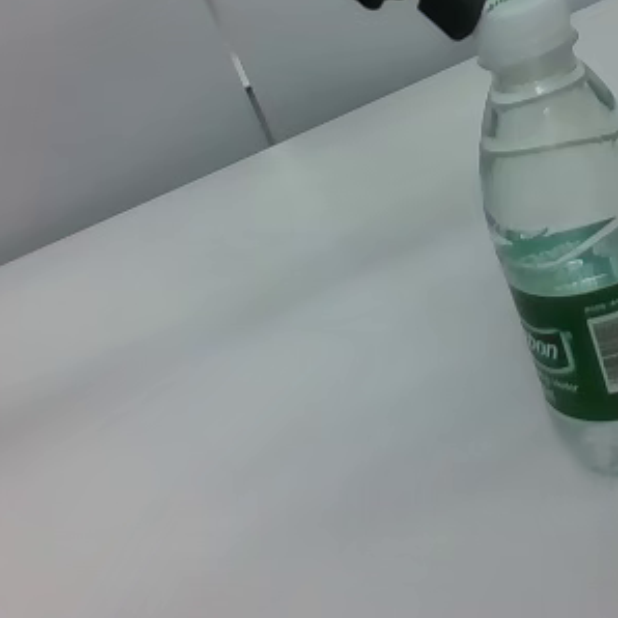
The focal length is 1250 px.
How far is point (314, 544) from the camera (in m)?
0.48
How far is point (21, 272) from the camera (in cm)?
79.7
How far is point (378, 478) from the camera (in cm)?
49.9
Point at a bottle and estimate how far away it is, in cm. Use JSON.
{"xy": [575, 216], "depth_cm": 40.5}
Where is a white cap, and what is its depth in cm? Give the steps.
Location: (525, 25)
Endpoints: (479, 37), (567, 5)
Apparent size = √((567 - 479)² + (37 - 5)²) = 94 px
Physical size ≈ 2.9 cm
Depth = focal length · physical size / apparent size = 1250 · 2.9 / 94 = 38.6 cm
